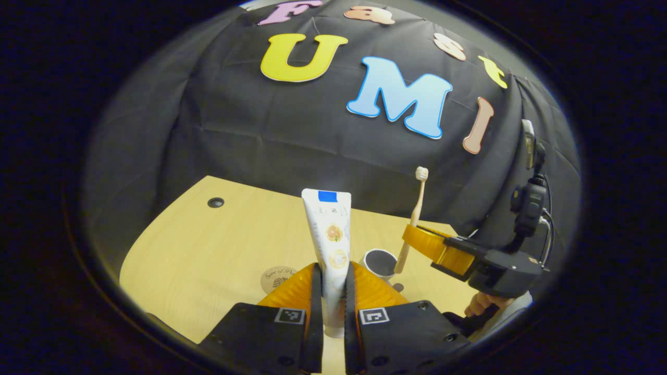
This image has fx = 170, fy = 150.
Work out whether the toothpaste tube located at 329,234 or the round coaster located at 275,277 is the more distant one.
the round coaster
What depth does the camera see pixel 250,149 at? Roughly is fine. Say it as you would aloud.
sixty-four centimetres
At what distance from the camera does pixel 378,77 appear? Roughly is fine. Say it as you would aloud.
forty-nine centimetres
Taking depth into account, what's the distance between the toothpaste tube located at 329,234 and the round coaster located at 275,277? Roughly is fine. Say it as you would aloud.
thirty-one centimetres
Say the depth of pixel 428,146. Roughly is fine. Say it as you would aloud.
sixty-one centimetres
